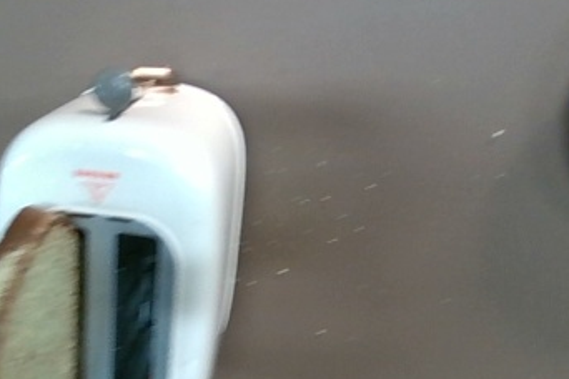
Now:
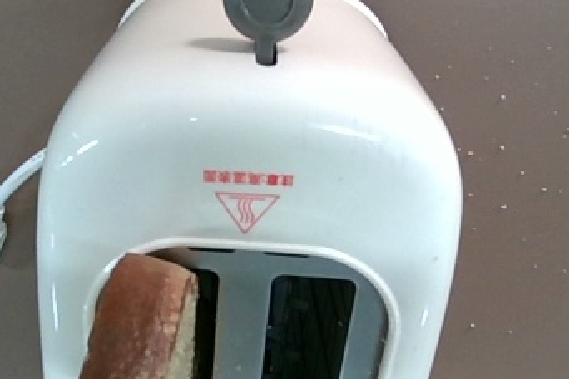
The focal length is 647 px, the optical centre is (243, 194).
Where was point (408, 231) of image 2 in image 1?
[180, 206]
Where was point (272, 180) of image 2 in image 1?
[109, 175]
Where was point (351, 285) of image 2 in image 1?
[157, 240]
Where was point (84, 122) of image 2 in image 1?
[19, 145]
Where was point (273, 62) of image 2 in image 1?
[114, 119]
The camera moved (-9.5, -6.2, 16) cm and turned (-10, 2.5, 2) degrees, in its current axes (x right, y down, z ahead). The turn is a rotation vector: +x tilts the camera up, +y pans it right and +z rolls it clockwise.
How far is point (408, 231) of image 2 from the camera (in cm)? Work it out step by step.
In image 1: (180, 206)
Lens distortion: small
With the camera's turn undone = (180, 206) rotated by (10, -2.5, -2) degrees = (149, 95)
Disparity in x = 149 - 408 = -259 px
Pixels from centre = 149 - 243 = -94 px
Depth = (focal length · move right - pixels from centre · move ahead) / disparity = (647 · (-9.5) - (-94) · 16) / (-259) = (-6146.5 - (-1504)) / (-259) = -4642.5 / (-259) = 17.9 cm
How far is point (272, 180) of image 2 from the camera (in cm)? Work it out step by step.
In image 1: (109, 175)
Lens distortion: small
With the camera's turn undone = (109, 175) rotated by (10, -2.5, -2) degrees = (74, 65)
Disparity in x = 74 - 272 = -198 px
Pixels from centre = 74 - 243 = -169 px
Depth = (focal length · move right - pixels from centre · move ahead) / disparity = (647 · (-9.5) - (-169) · 16) / (-198) = (-6146.5 - (-2704)) / (-198) = -3442.5 / (-198) = 17.4 cm
